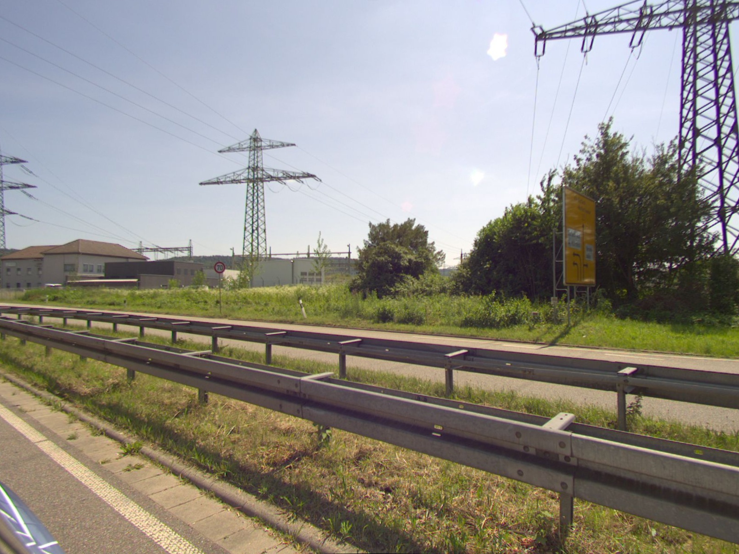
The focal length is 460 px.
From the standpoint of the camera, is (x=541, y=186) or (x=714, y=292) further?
(x=541, y=186)

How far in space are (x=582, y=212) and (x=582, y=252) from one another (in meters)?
1.45

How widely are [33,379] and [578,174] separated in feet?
81.5

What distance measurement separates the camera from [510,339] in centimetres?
1568

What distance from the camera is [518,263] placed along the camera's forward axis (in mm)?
26057

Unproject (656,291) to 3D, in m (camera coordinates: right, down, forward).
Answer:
(12.76, 0.61, 20.28)

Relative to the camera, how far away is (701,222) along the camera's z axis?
19.6 m

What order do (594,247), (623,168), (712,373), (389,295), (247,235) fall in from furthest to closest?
(247,235) → (389,295) → (623,168) → (594,247) → (712,373)

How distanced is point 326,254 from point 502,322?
23.0 metres

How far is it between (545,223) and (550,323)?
338 inches

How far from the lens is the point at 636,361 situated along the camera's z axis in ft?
35.8

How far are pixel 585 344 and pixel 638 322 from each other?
4.73m

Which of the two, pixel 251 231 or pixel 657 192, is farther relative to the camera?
pixel 251 231

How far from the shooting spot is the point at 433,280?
28924 mm

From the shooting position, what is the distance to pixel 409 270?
3183 centimetres

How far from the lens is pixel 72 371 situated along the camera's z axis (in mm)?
7390

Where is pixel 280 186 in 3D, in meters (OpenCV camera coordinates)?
(-12.92, -12.84, 67.10)

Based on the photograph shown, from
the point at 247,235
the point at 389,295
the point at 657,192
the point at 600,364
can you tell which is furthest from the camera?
the point at 247,235

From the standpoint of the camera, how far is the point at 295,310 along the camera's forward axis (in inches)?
1058

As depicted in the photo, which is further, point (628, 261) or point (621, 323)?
point (628, 261)

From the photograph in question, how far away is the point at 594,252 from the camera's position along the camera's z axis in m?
18.3

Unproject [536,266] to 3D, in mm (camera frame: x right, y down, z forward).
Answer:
(9084, -574, 24940)

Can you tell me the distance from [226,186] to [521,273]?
5340 cm
